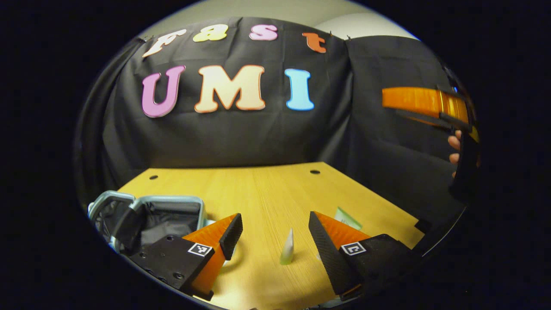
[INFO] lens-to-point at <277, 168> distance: 26.5 inches
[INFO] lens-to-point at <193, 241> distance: 2.8 inches
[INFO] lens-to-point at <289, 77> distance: 24.8 inches
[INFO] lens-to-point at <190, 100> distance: 21.4 inches
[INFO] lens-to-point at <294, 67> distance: 24.5 inches
